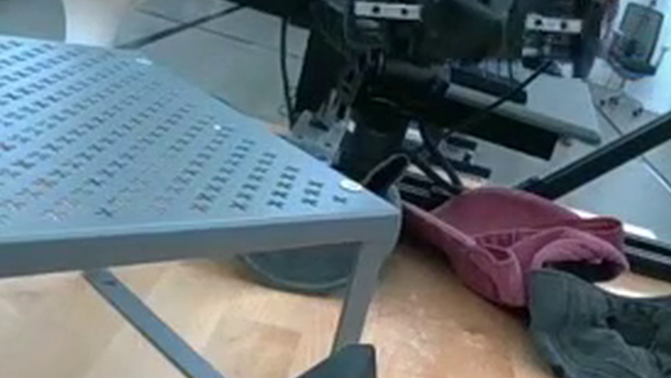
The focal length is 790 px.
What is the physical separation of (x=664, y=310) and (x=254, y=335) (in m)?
0.319

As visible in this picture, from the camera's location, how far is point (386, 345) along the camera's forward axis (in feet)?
1.654

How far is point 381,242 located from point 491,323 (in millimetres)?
267

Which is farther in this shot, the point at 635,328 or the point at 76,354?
the point at 635,328

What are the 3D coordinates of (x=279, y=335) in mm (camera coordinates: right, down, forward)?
(-32, 89, 486)

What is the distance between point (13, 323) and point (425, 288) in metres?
0.282

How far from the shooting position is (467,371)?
19.40 inches

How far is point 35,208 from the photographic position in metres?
0.248

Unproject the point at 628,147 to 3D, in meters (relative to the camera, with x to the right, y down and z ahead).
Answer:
(0.286, -0.041, 0.740)

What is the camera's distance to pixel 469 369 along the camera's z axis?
19.52 inches

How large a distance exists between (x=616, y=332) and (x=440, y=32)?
25.3 cm

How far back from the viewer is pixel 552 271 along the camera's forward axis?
55.2cm

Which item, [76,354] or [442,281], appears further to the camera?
[442,281]

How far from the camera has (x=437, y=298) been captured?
58.5cm

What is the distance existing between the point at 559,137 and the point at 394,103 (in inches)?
16.54

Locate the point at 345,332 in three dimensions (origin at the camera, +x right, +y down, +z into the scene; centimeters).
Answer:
(0.5, 6.0, 33.0)

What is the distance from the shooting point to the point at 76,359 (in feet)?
1.374

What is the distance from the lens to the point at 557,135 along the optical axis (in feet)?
3.588

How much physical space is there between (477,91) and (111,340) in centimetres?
76.9

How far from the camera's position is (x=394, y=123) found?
0.775 metres
